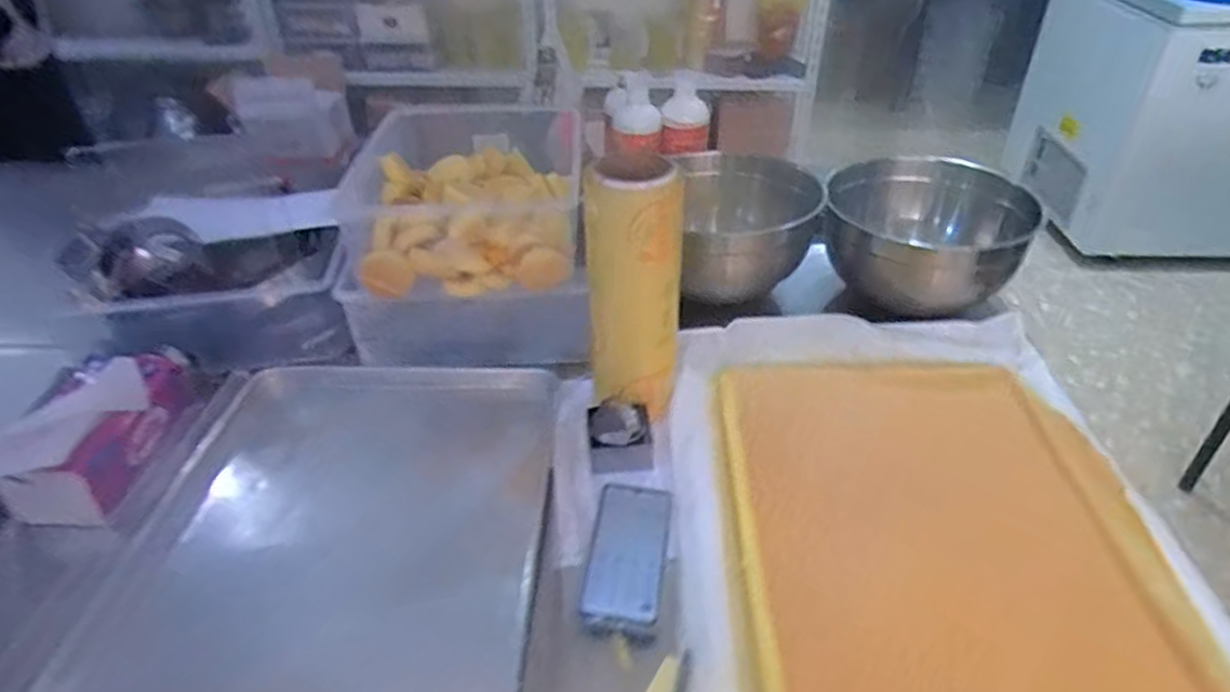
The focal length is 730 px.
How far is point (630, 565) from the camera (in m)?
0.722
